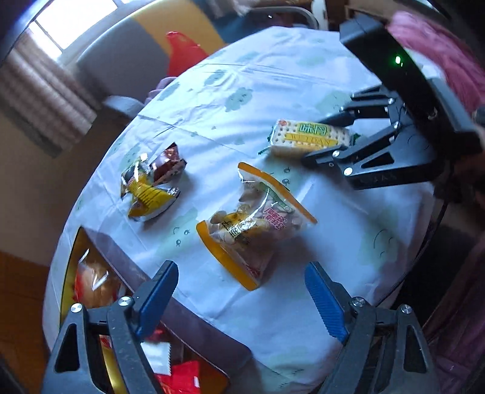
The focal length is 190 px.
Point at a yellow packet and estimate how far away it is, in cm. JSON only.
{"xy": [243, 237], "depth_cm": 14.4}
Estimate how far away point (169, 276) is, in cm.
9.8
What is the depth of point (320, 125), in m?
0.18
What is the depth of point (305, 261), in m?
0.15
